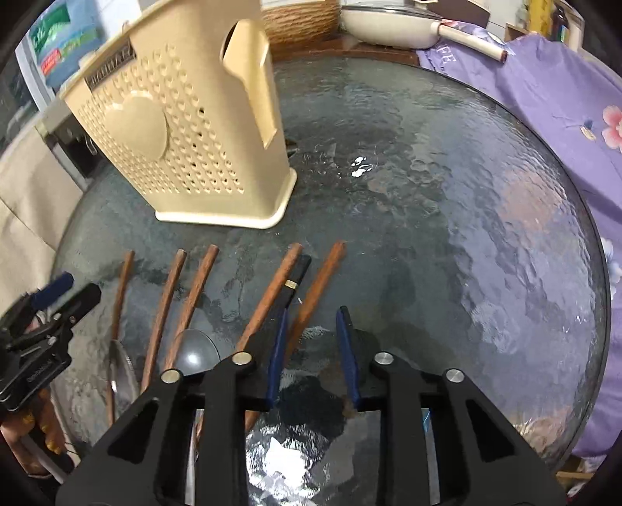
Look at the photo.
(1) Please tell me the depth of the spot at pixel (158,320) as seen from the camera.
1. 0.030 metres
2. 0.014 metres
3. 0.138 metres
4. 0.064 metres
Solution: 3
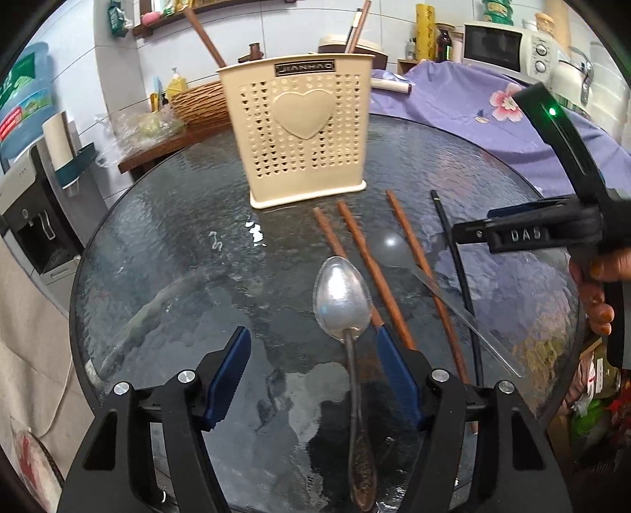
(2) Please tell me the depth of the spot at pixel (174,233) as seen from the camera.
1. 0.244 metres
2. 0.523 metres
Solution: 1
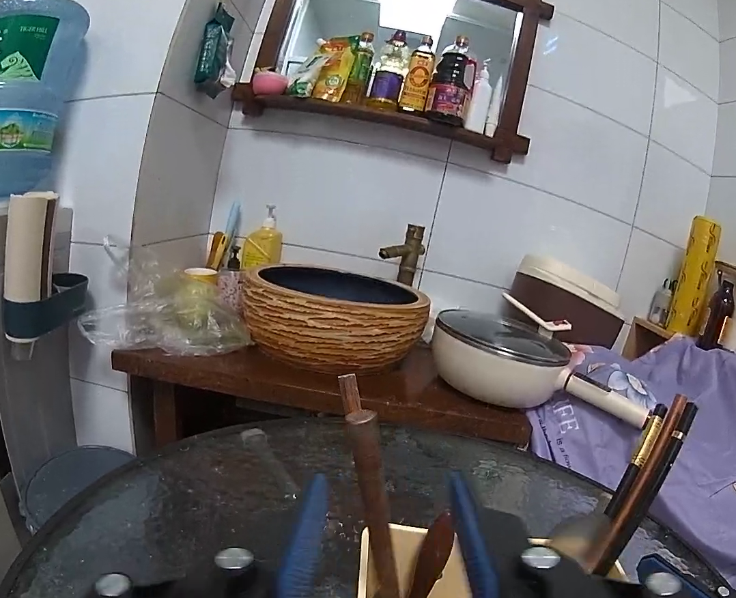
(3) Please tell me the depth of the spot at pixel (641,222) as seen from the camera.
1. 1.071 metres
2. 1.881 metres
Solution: 1
